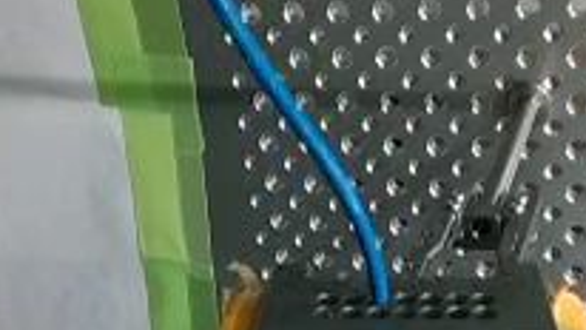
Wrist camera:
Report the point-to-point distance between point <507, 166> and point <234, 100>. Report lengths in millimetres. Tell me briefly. Point <507, 166> and point <234, 100> are 156 mm apart.
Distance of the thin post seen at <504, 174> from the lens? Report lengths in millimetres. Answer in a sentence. The distance between the lens and the thin post seen at <504, 174> is 274 mm.
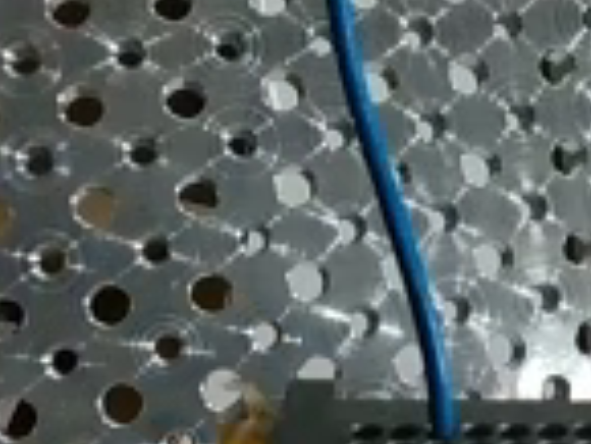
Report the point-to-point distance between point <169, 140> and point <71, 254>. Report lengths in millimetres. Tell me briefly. Point <169, 140> and point <71, 254> are 30 mm apart.
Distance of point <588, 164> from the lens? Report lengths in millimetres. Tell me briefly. The distance between the lens and point <588, 164> is 264 mm.
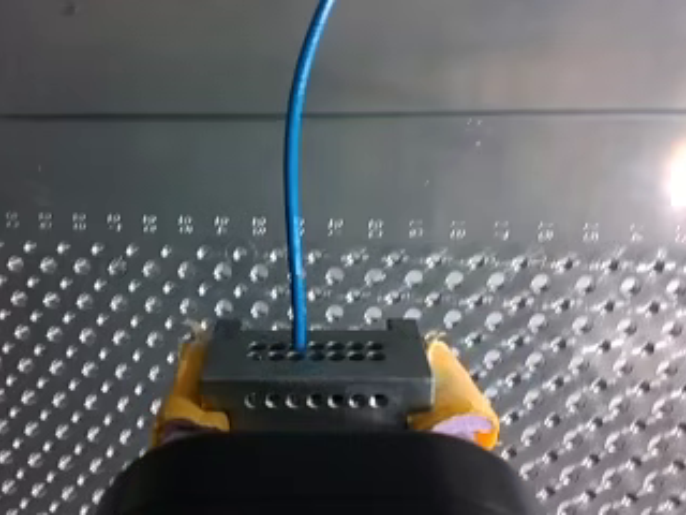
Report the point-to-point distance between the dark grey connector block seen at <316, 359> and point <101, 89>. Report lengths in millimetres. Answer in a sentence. The dark grey connector block seen at <316, 359> and point <101, 89> are 258 mm apart.
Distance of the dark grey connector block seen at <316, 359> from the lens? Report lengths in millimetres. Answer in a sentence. The distance between the lens and the dark grey connector block seen at <316, 359> is 123 mm.
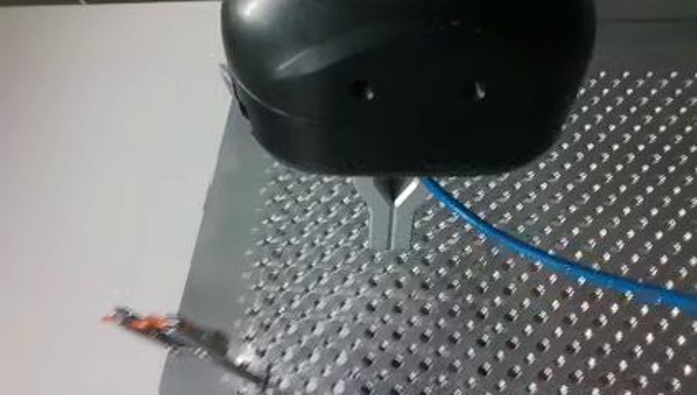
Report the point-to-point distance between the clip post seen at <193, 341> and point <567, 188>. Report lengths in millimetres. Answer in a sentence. The clip post seen at <193, 341> and point <567, 188> are 309 mm apart.
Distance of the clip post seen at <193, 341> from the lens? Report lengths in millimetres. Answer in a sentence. The distance between the lens and the clip post seen at <193, 341> is 238 mm.
